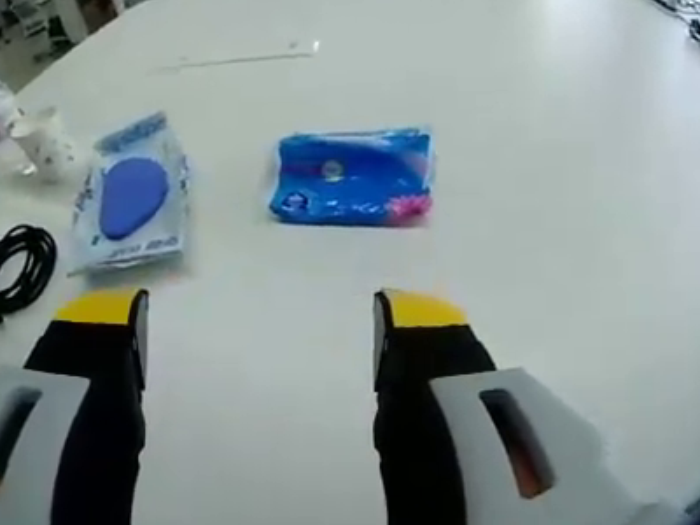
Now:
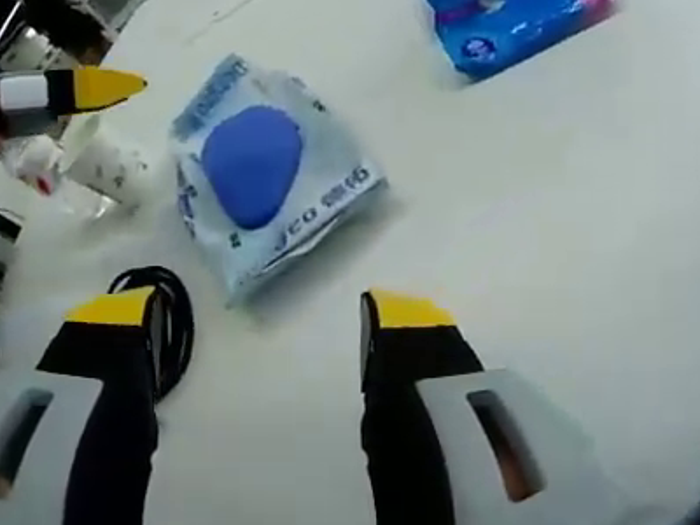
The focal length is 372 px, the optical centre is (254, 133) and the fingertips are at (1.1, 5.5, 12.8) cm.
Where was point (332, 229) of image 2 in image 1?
[141, 263]
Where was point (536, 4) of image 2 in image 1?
[357, 192]
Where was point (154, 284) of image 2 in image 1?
[38, 241]
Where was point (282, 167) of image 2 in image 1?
[142, 211]
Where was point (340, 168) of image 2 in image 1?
[168, 231]
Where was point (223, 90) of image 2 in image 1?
[143, 134]
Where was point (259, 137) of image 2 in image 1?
[142, 183]
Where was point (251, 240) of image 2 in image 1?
[102, 245]
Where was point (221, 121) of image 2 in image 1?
[130, 157]
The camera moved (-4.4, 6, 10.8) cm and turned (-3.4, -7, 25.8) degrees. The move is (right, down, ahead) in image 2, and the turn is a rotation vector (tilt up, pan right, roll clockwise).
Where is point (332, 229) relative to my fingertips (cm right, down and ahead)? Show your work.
In image 1: (141, 263)
Lens distortion: small
With the camera's turn undone = (141, 263) rotated by (3.4, 7, -25.8) degrees = (249, 262)
Disparity in x = 249 - 332 = -83 px
Pixels from centre = 249 - 254 = -5 px
Depth = (focal length * move right - pixels from centre * move ahead) / disparity = (372 * (-4.4) - (-5) * 10.8) / (-83) = (-1636.8 - (-54)) / (-83) = -1582.8 / (-83) = 19.1 cm
Right of the camera ~ 4.2 cm
Down from the camera ~ 5.2 cm
Offset = (right, down, depth) - fingertips = (4.2, 5.2, 19.1) - (1.1, 5.5, 12.8) = (3.1, -0.3, 6.3) cm
Between the fingers? no
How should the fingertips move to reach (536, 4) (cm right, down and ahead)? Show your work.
In image 1: (357, 192)
Lens distortion: too large to triangulate
Depth ~ 16.5 cm
Right of the camera ~ 16.9 cm
Down from the camera ~ -7.8 cm
Offset = (right, down, depth) - fingertips = (16.9, -7.8, 16.5) - (1.1, 5.5, 12.8) = (15.8, -13.3, 3.7) cm
Between the fingers? no
